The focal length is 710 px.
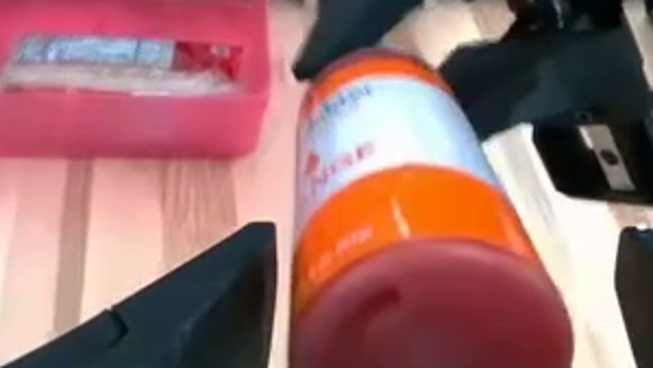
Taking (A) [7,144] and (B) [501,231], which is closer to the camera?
(B) [501,231]

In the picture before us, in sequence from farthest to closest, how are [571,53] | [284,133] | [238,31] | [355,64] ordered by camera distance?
[238,31] → [284,133] → [571,53] → [355,64]

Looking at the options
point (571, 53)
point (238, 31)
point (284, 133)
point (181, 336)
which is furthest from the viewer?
point (238, 31)

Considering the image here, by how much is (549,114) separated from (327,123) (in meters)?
0.087

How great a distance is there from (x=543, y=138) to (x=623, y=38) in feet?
0.216

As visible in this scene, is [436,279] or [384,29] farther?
[384,29]

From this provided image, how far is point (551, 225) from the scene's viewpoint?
0.486 metres

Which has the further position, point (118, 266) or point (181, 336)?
point (118, 266)

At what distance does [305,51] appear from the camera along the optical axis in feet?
0.509

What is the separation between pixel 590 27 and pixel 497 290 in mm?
139

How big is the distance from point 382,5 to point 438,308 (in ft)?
0.307

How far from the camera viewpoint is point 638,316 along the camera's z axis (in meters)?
0.096

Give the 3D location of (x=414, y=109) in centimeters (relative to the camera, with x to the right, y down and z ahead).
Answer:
(1.4, -1.2, 11.1)

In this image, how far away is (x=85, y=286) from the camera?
0.427 meters

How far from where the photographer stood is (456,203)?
0.275 ft

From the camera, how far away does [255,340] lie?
9.7cm

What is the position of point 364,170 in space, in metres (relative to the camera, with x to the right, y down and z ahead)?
(0.005, -0.002, 0.096)

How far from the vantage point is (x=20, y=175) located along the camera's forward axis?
47.1 cm

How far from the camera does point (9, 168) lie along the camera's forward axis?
0.474 m

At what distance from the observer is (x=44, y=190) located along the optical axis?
0.466 meters

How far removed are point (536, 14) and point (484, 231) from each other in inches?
5.63

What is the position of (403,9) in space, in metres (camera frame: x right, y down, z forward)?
(0.018, -0.039, 0.156)
